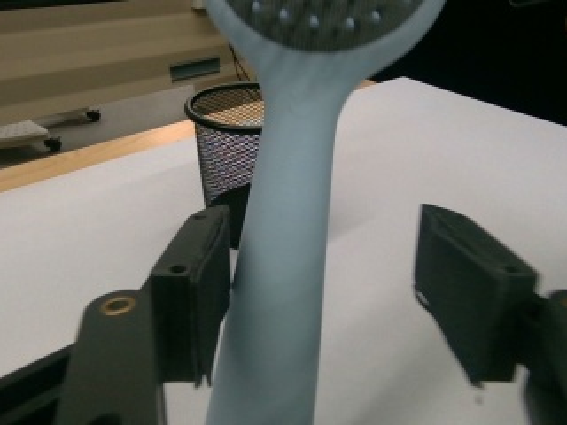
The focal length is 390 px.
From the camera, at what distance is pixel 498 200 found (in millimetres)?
336

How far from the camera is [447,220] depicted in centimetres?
9.2

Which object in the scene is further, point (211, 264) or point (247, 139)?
point (247, 139)

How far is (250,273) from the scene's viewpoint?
0.355 feet

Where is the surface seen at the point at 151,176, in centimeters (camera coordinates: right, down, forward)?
(-12.7, -3.5, 37.0)

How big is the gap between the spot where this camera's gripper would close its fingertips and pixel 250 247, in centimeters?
2.0

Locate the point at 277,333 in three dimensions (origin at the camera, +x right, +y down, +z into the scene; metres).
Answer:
(-0.002, 0.033, 0.105)

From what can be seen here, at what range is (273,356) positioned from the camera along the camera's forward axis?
10.4 centimetres

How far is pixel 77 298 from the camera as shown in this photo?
0.801 feet

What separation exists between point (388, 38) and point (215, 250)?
75 millimetres

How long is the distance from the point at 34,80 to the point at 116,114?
88.3cm

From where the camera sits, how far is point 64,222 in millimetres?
309

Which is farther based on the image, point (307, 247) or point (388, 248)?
point (388, 248)

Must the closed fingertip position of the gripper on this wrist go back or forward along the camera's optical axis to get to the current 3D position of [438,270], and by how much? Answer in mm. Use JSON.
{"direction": "back", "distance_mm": 24}

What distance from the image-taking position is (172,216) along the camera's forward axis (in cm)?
31.6

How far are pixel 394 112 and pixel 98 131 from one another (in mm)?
1759

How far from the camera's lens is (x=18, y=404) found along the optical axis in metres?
0.06

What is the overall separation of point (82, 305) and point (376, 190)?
0.25m

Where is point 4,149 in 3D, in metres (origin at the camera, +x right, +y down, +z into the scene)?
(-1.245, -0.281, 1.705)

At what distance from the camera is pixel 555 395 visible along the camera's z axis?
6.2 centimetres

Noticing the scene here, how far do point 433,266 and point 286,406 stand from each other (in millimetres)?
54

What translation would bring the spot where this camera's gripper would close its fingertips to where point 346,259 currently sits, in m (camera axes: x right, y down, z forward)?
(0.035, 0.026, 0.162)

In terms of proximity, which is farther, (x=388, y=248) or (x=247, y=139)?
(x=388, y=248)

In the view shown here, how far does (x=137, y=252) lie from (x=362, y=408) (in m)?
0.18

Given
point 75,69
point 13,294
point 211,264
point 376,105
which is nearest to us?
point 211,264

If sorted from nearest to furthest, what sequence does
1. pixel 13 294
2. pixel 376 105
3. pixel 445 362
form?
pixel 445 362
pixel 13 294
pixel 376 105

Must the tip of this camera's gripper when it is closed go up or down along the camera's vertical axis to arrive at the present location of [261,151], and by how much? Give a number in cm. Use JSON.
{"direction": "up", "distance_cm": 2.6}
